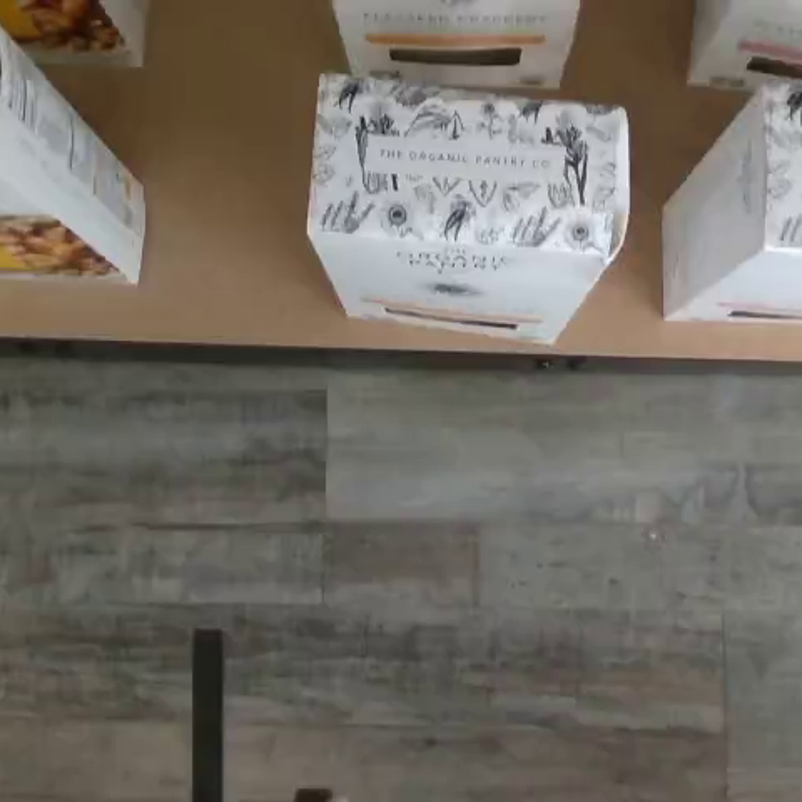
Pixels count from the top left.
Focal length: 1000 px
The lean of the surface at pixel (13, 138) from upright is 1°.
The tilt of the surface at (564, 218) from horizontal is 21°.
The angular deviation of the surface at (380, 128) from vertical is 86°.
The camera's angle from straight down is 6°.
